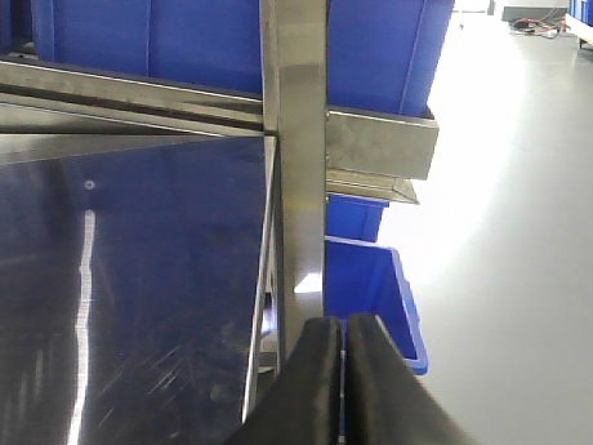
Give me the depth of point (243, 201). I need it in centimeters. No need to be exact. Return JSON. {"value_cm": 53}
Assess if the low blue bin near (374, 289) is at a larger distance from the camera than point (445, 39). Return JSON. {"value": true}
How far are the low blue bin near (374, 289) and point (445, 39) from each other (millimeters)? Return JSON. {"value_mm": 669}
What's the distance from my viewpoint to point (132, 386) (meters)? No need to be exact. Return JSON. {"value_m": 0.34}
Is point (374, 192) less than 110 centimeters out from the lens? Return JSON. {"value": true}
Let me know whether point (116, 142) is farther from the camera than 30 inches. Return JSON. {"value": false}
